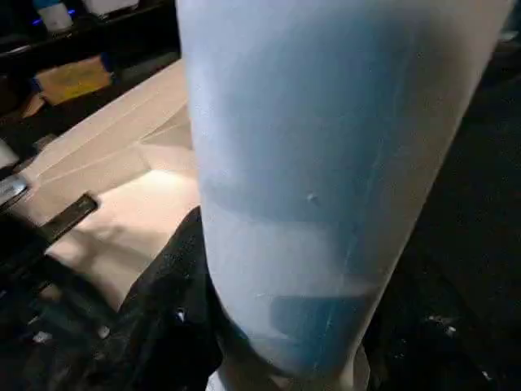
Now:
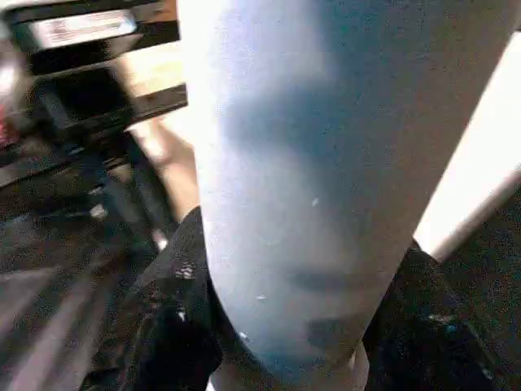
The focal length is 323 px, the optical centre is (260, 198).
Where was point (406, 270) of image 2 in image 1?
on the gripper
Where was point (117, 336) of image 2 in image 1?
on the gripper
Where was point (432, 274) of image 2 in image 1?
on the gripper
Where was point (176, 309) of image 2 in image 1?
on the gripper
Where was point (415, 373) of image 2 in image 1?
on the gripper
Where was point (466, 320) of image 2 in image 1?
on the gripper
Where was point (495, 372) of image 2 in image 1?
on the gripper
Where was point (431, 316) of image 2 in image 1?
on the gripper
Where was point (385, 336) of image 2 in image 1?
on the gripper
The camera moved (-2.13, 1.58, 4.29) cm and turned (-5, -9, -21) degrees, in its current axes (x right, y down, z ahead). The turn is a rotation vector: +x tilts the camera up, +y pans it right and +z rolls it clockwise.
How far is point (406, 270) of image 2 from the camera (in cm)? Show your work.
Same point in image 1: it moves with the camera, so can't triangulate
Estimated depth: about 7.1 cm
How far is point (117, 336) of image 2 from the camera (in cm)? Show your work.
Same point in image 1: it moves with the camera, so can't triangulate
Estimated depth: about 5.9 cm
